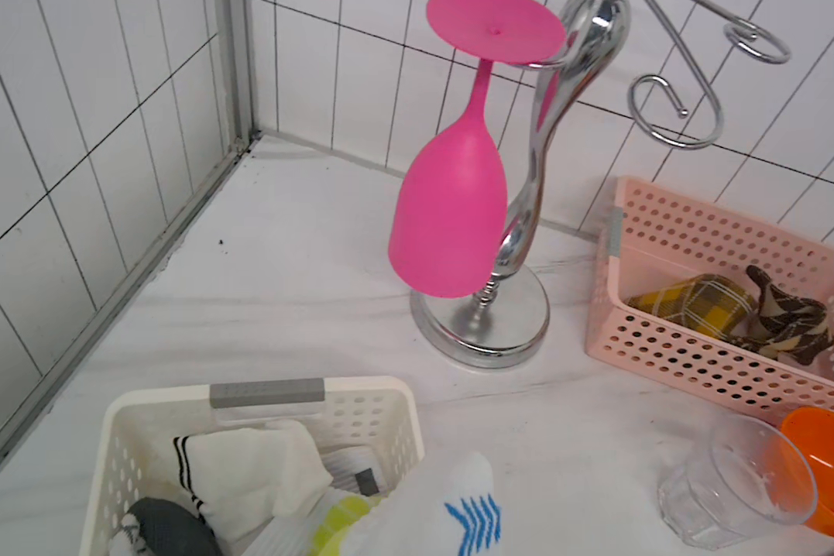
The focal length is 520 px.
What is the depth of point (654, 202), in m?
0.614
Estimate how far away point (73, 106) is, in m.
0.453
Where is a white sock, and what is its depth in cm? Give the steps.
Position in the image: (252, 475)
Opposite edges: (188, 494), (315, 445)
Size in the image = sqrt((315 - 188)^2 + (494 - 445)^2) = 136 px
True size: about 9.4 cm
Depth = focal length * true size / size in the image = 520 * 9.4 / 136 = 35.9 cm
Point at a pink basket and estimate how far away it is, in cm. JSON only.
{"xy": [670, 236], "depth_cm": 63.5}
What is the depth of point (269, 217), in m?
0.565
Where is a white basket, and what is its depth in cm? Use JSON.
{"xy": [350, 410], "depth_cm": 39.5}
